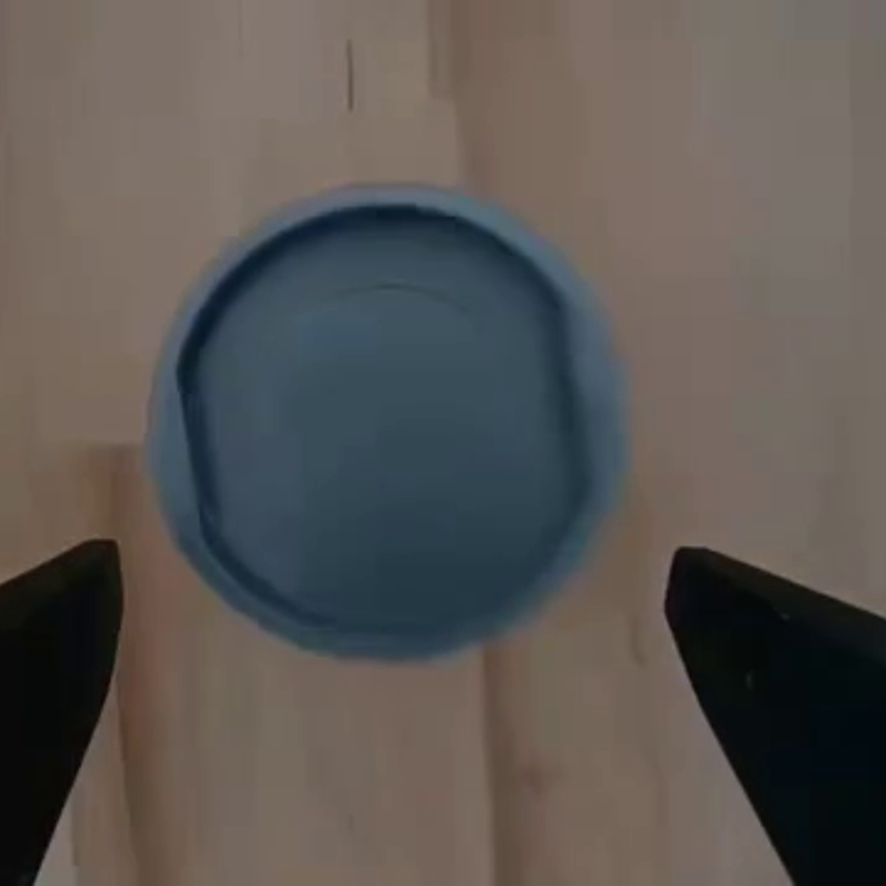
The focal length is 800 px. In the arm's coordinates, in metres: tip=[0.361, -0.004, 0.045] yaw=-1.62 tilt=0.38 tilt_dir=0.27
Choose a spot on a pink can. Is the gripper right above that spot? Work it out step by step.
Pink can: at (390, 422)
Going straight down, the gripper lands at: (417, 583)
Error right in the image ≈ -0.003 m
Error up in the image ≈ 0.023 m
Image right, in the arm's axes = (cos(yaw), sin(yaw)) = (cos(-1.62), sin(-1.62)) = (-0.049, -0.999)
Image up, in the arm's axes = (-sin(yaw), cos(yaw)) = (0.999, -0.049)
Move = error right · image right + error up · image up = -0.003 · (-0.049, -0.999) + 0.023 · (0.999, -0.049) = (0.023, 0.002) m
New position = tip + move = (0.361, -0.004) + (0.023, 0.002) = (0.384, -0.002) m
Length of the move = √(0.023² + 0.002²) = 0.023 m
Lined up (within 0.02 m)? 0.023 ≥ 0.02, so no
